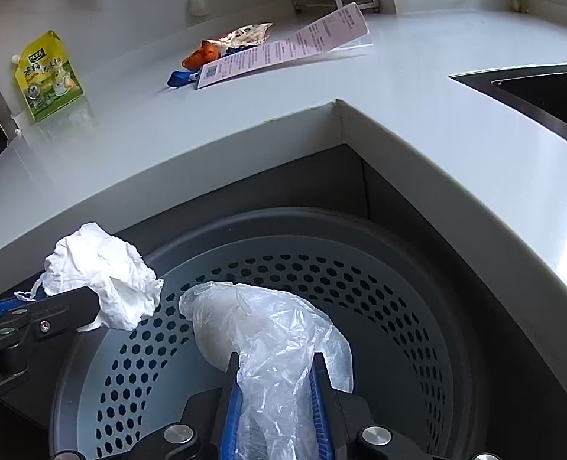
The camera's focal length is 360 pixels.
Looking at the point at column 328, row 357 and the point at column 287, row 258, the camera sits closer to the point at column 328, row 357.
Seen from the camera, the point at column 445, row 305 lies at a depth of 179mm.
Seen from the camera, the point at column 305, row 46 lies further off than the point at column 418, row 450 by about 281mm.
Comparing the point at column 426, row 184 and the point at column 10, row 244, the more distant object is the point at column 10, row 244.
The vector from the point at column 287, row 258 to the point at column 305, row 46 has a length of 224mm.
